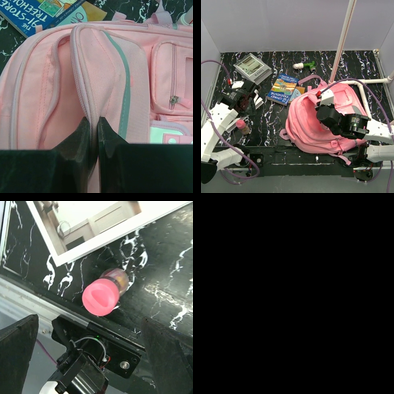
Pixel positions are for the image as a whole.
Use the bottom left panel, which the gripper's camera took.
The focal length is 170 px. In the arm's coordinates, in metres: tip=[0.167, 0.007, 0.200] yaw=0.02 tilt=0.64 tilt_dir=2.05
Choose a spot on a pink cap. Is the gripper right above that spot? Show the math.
Pink cap: pixel (100, 297)
Spot straight below the gripper: (105, 299)
Offset right in the picture ≈ -0.006 m
Offset up in the picture ≈ 0.002 m
Picture right, in the arm's axes = (cos(yaw), sin(yaw)) = (cos(0.02), sin(0.02)) = (1.000, 0.020)
Picture up, in the arm's axes = (-sin(yaw), cos(yaw)) = (-0.020, 1.000)
Move = offset right × picture right + offset up × picture up = -0.006 × (1.000, 0.020) + 0.002 × (-0.020, 1.000) = (-0.006, 0.002) m
Target = tip + move = (0.167, 0.007) + (-0.006, 0.002) = (0.161, 0.009) m
Distance to move = √((-0.006)² + 0.002²) = 0.006 m
Lined up (within 0.02 m)? 0.006 < 0.02, so yes
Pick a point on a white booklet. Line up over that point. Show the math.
White booklet: pixel (97, 221)
Spot straight below the gripper: (105, 299)
Offset right in the picture ≈ -0.036 m
Offset up in the picture ≈ 0.095 m
Picture right, in the arm's axes = (cos(yaw), sin(yaw)) = (cos(0.02), sin(0.02)) = (1.000, 0.020)
Picture up, in the arm's axes = (-sin(yaw), cos(yaw)) = (-0.020, 1.000)
Move = offset right × picture right + offset up × picture up = -0.036 × (1.000, 0.020) + 0.095 × (-0.020, 1.000) = (-0.038, 0.094) m
Target = tip + move = (0.167, 0.007) + (-0.038, 0.094) = (0.129, 0.101) m
Distance to move = √((-0.038)² + 0.094²) = 0.101 m
Lined up before the move (within 0.02 m)? 0.101 ≥ 0.02, so no
